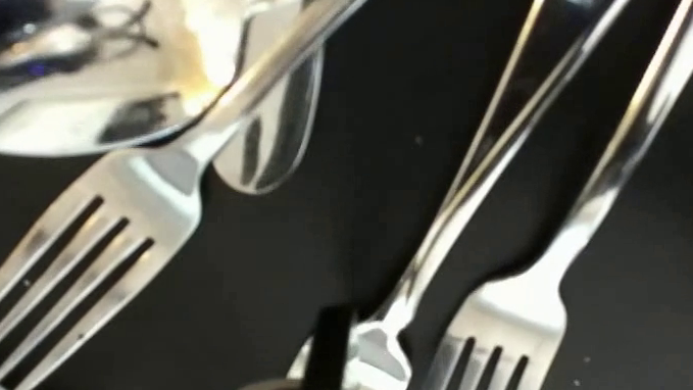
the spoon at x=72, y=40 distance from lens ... 14.0 centimetres
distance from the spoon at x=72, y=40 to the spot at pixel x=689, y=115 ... 11.2 centimetres
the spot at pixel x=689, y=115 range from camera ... 13.6 centimetres
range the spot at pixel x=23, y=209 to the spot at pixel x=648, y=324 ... 13.8 centimetres
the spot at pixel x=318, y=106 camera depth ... 14.8 centimetres
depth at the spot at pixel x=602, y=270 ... 15.3 centimetres
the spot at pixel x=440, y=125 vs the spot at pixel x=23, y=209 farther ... The spot at pixel x=23, y=209
